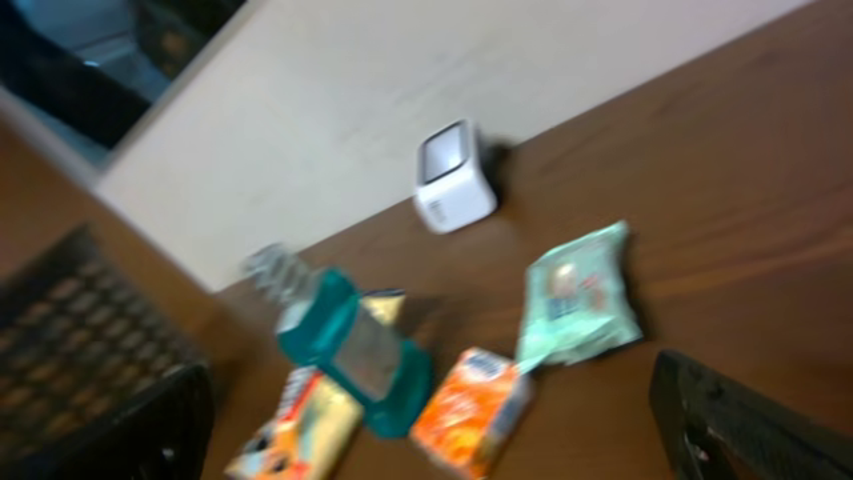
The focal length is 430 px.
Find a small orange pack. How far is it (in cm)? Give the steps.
Location: (475, 407)
Edge pixels: (438, 391), (510, 433)
Apparent size = √((510 − 438)² + (433 − 391)²) = 83 px
Actual size ≈ 5.4 cm
Distance = focal length × actual size ÷ apparent size = 430 × 5.4 ÷ 83 = 28.0 cm
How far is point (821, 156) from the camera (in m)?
0.29
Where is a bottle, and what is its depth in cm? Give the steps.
Location: (333, 338)
Edge pixels: (310, 364), (364, 308)
Apparent size = √((364 − 310)² + (364 − 308)²) = 78 px
Actual size ≈ 5.7 cm
Distance = focal length × actual size ÷ apparent size = 430 × 5.7 ÷ 78 = 31.4 cm
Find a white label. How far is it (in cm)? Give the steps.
Location: (368, 354)
Edge pixels: (355, 385), (386, 327)
Apparent size = √((386 − 355)² + (385 − 327)²) = 66 px
Actual size ≈ 5.0 cm
Distance = focal length × actual size ÷ apparent size = 430 × 5.0 ÷ 66 = 32.6 cm
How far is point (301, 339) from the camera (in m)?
0.28
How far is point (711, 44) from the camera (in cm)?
46.5
